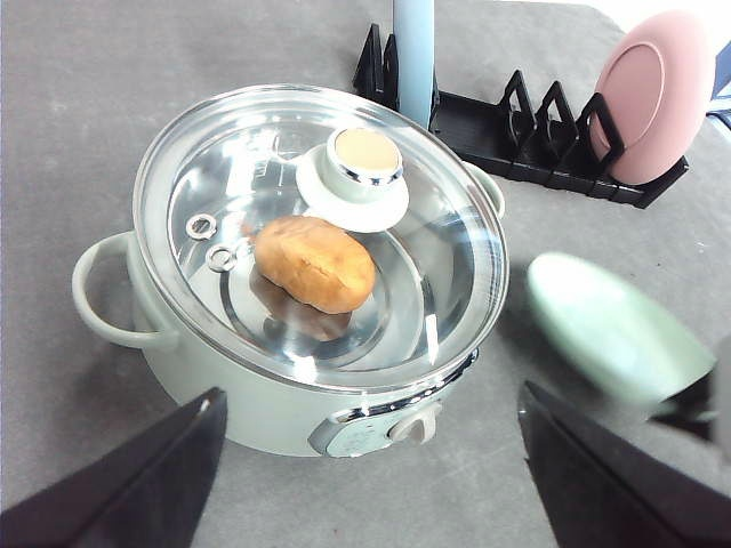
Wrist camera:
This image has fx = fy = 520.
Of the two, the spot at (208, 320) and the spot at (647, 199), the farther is the spot at (647, 199).
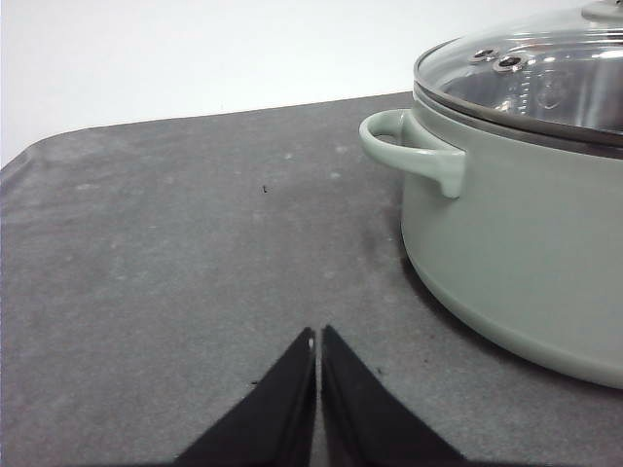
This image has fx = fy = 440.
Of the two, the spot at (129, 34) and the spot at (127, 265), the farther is the spot at (129, 34).
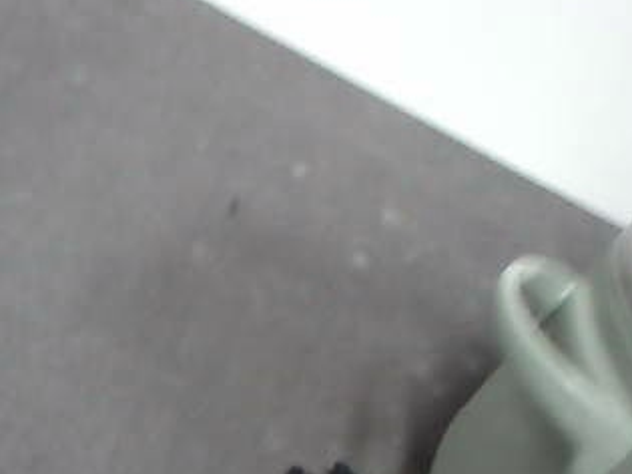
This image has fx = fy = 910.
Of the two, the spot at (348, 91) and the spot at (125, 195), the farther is the spot at (348, 91).
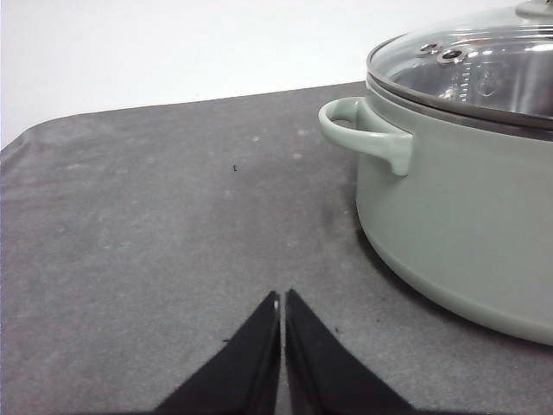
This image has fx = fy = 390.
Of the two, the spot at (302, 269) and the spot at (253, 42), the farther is the spot at (253, 42).
